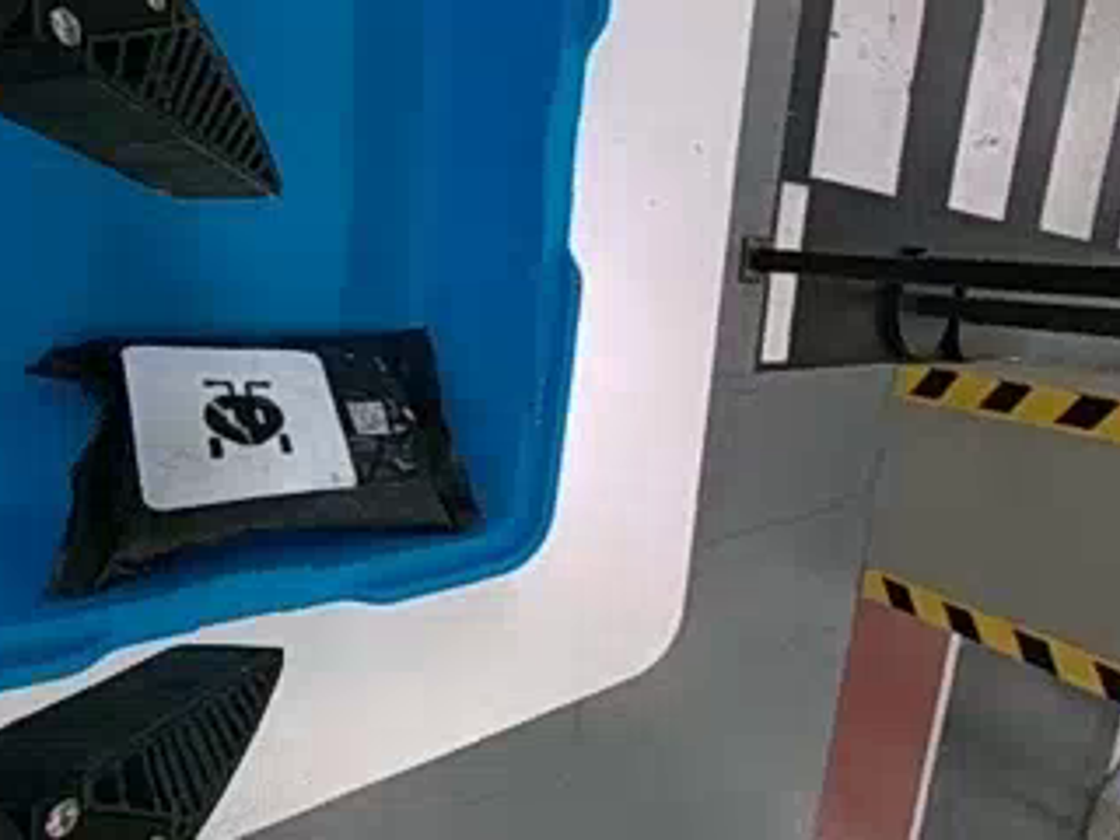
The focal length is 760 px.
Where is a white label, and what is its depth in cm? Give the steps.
Location: (236, 428)
Endpoints: (136, 431), (334, 406)
Size in pixels = √((334 - 136)² + (431 - 406)²) = 200 px
Physical size ≈ 6.3 cm
Depth = focal length · physical size / size in pixels = 760 · 6.3 / 200 = 23.9 cm
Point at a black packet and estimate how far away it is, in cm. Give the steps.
Location: (407, 498)
Endpoints: (76, 470), (438, 408)
Size in pixels = √((438 - 76)² + (470 - 408)²) = 367 px
Physical size ≈ 12.3 cm
Depth = focal length · physical size / size in pixels = 760 · 12.3 / 367 = 25.5 cm
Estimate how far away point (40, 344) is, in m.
0.241
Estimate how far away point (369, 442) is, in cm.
27.2
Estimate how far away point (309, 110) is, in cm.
28.4
